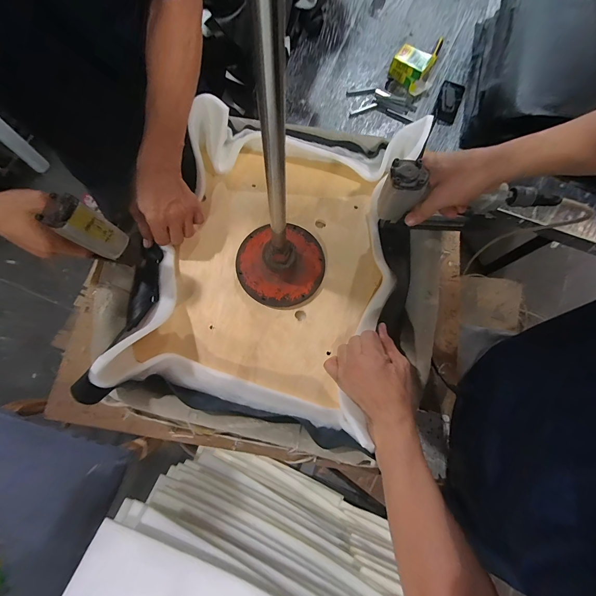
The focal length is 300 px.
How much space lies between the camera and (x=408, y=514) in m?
0.335

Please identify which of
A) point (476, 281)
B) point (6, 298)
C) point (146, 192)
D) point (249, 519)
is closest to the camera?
point (146, 192)

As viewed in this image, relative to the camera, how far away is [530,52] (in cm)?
94.9

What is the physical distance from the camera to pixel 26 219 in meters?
0.379

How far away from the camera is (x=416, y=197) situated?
0.424 meters

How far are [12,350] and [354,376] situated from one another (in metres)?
1.828

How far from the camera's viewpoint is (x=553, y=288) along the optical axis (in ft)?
5.806

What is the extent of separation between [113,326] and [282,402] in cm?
28.2

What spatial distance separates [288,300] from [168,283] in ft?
0.642

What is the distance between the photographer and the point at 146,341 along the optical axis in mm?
488

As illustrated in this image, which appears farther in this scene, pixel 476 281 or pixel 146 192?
pixel 476 281

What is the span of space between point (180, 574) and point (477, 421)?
559mm

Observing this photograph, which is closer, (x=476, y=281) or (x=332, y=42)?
(x=332, y=42)

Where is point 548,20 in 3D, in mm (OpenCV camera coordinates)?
(762, -844, 928)

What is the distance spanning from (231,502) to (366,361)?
64.5 centimetres

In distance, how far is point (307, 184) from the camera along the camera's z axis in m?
0.566

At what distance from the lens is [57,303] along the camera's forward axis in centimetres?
158.7

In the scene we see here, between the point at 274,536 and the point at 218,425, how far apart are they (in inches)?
19.59

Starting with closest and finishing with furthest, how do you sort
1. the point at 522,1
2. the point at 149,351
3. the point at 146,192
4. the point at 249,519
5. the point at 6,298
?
the point at 146,192, the point at 149,351, the point at 249,519, the point at 522,1, the point at 6,298

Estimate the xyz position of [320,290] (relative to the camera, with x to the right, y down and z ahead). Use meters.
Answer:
(0.036, -0.012, 0.502)

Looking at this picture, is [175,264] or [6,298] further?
[6,298]

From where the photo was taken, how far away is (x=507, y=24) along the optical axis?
95.2 cm

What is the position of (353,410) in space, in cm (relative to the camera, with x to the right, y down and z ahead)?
(7.8, 15.8, 43.1)
